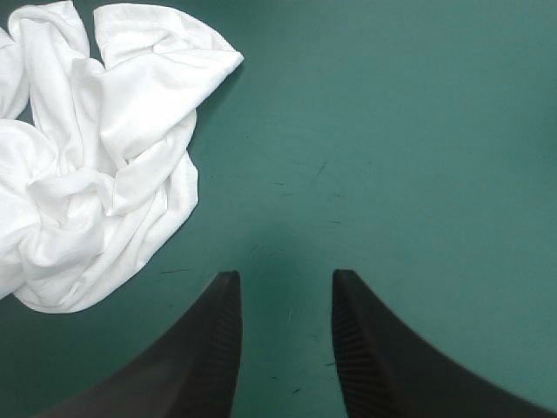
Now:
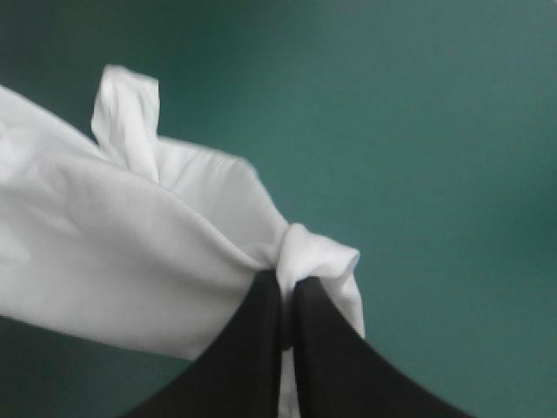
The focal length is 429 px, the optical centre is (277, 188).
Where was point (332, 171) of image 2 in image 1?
[313, 62]
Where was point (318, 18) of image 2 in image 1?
out of view
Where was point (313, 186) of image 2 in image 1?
[293, 84]
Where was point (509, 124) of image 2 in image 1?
out of view
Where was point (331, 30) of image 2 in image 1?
out of view
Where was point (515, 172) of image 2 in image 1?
[547, 31]
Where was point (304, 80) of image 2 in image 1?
out of view
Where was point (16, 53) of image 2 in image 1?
out of view
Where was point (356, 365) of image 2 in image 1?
on the gripper
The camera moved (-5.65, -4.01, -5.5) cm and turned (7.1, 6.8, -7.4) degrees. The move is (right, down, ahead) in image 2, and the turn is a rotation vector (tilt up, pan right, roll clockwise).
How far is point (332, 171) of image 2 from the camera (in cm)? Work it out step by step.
Match in image 1: (313, 62)
Lens distortion: small
Corrected for the turn = (313, 62) rotated by (-7.1, -6.8, 7.4) degrees = (274, 121)
Shift in x = 274 - 332 = -58 px
Pixels from centre = 274 - 277 = -3 px
Depth = (focal length · move right - pixels from centre · move ahead) / shift = (429 · (-5.65) - (-3) · (-5.5)) / (-58) = (-2423.85 - 16.5) / (-58) = -2440.35 / (-58) = 42.1 cm
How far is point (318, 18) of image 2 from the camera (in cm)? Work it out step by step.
Match in image 1: out of view, so can't triangulate
Depth by eye ≈ 44.9 cm
